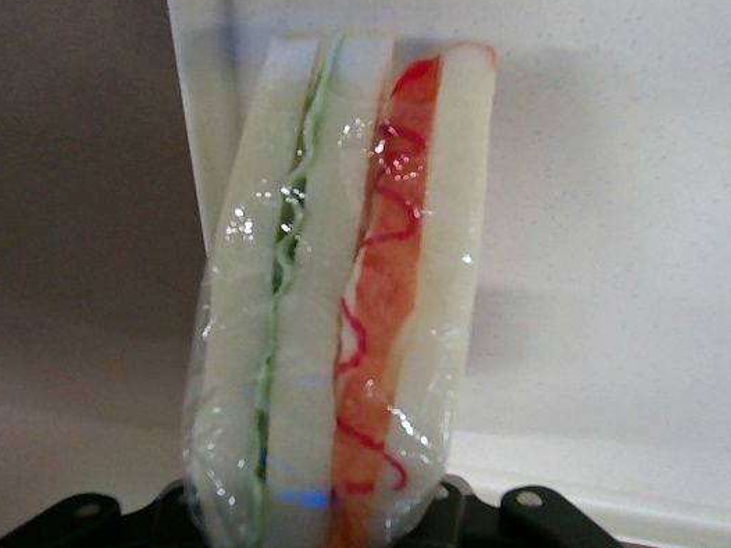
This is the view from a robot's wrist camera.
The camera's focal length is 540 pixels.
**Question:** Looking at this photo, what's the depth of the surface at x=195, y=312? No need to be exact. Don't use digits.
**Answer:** Two hundred twelve millimetres.

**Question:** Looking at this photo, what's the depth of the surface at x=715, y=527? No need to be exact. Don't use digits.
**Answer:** Two hundred twenty-seven millimetres.

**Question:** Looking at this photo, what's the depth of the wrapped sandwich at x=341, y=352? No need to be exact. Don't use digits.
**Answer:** One hundred two millimetres.

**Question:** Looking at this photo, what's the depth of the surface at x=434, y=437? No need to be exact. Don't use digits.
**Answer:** One hundred millimetres.

